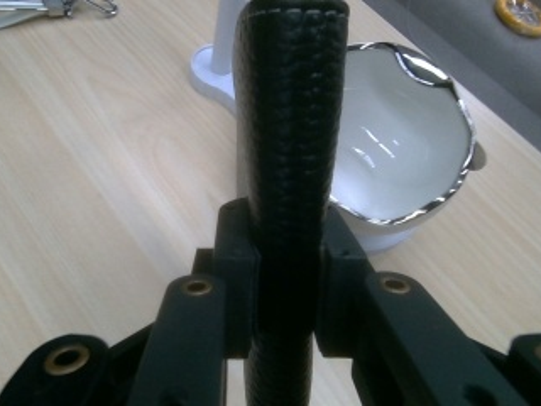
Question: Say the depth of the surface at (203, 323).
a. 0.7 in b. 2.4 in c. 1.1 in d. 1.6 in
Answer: b.

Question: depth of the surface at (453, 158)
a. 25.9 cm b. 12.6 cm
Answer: a.

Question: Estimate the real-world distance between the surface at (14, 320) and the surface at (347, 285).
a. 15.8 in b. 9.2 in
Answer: b.

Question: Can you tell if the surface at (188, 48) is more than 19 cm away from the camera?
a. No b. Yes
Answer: b.

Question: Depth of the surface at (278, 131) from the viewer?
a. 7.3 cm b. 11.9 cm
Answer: a.

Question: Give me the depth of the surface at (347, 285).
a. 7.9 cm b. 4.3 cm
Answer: a.

